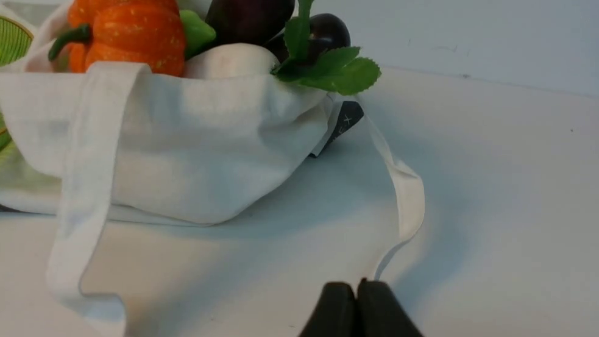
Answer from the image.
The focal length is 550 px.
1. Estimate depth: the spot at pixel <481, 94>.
About 58.7 cm.
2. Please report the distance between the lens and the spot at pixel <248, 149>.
About 33.2 cm.
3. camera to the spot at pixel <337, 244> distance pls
About 35.3 cm.
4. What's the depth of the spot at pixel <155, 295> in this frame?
About 30.1 cm.
